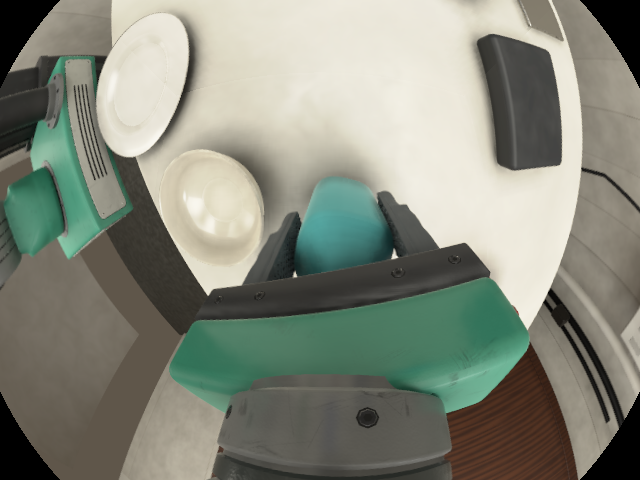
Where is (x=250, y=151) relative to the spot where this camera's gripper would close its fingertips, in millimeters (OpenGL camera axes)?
(-89, 69, -16)

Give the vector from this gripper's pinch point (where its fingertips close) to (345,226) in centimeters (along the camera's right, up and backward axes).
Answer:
(-0.3, -1.5, 6.6)

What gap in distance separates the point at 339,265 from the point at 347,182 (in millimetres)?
104

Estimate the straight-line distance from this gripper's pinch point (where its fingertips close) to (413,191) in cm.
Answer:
9.1

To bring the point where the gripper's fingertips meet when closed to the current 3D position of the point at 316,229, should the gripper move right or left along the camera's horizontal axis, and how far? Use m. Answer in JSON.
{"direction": "left", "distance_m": 0.019}

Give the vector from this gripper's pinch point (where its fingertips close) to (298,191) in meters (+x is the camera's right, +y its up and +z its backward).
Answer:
(-0.040, 0.028, -0.036)

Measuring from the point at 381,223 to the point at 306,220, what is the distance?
0.046 meters

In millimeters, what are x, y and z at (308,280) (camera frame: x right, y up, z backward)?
(-4, -15, -77)

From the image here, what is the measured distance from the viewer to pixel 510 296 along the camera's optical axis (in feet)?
0.908

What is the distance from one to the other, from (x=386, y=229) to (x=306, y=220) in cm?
4.9

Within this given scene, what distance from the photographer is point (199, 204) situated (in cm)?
22.3

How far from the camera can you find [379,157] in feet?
0.638

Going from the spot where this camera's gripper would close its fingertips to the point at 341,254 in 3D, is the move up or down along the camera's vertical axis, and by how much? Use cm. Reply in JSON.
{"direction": "down", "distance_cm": 3.0}

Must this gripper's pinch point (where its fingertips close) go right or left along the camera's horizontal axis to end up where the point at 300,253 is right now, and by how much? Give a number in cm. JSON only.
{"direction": "left", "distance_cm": 2.9}

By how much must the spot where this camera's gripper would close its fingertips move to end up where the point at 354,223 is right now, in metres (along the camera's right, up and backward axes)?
(0.002, -0.013, 0.064)

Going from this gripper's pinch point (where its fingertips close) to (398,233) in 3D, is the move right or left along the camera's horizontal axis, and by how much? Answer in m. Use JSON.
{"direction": "right", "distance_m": 0.025}

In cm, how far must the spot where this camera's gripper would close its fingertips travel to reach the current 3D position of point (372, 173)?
6.0

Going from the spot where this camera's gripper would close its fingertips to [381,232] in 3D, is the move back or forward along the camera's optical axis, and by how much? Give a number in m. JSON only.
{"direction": "back", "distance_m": 0.062}

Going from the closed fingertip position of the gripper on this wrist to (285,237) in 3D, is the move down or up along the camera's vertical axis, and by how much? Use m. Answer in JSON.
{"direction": "down", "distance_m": 0.021}

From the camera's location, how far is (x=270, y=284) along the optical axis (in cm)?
8.1
